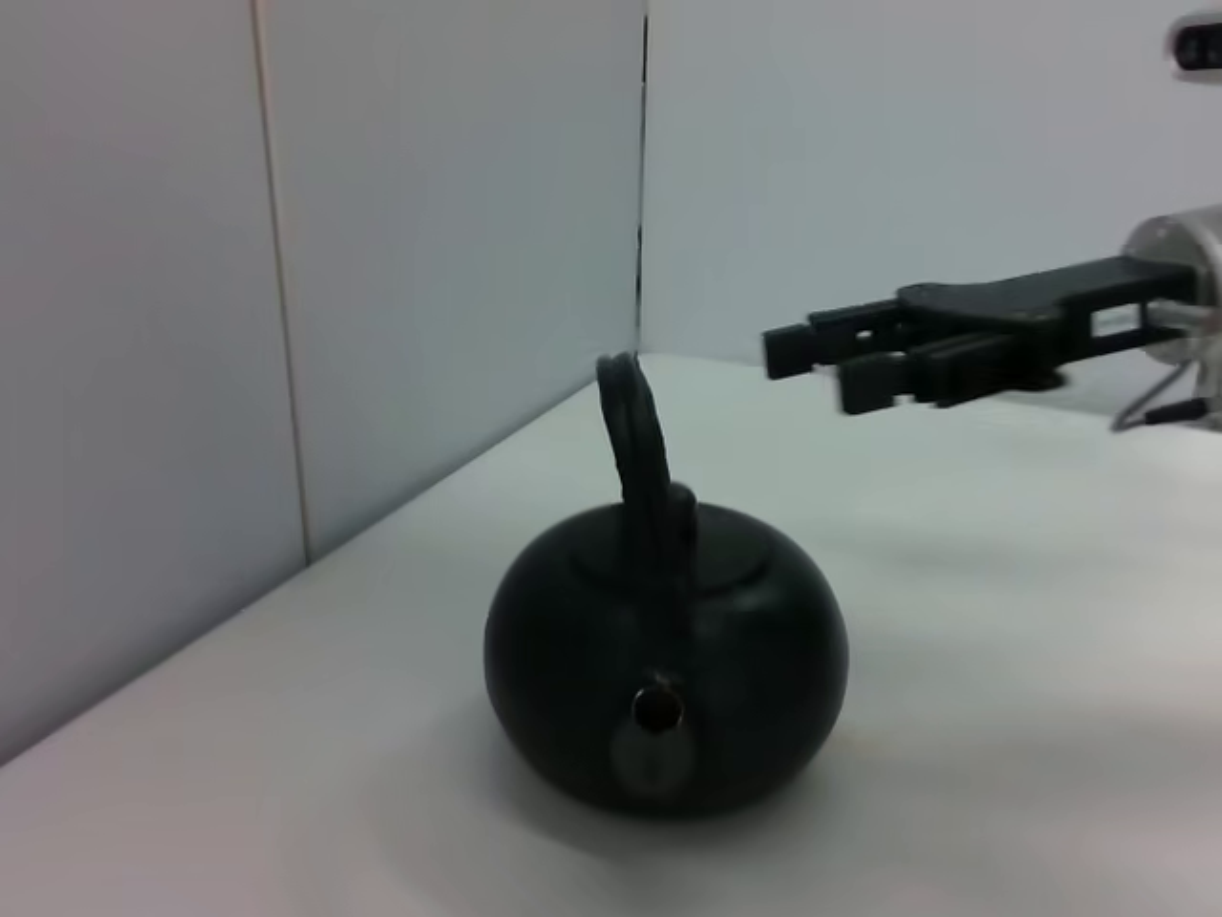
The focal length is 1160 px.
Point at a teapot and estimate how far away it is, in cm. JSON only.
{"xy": [665, 669], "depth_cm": 36.8}
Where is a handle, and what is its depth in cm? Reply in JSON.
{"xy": [642, 449], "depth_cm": 35.4}
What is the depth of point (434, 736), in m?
0.456
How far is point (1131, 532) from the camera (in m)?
0.626
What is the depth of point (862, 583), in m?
0.571
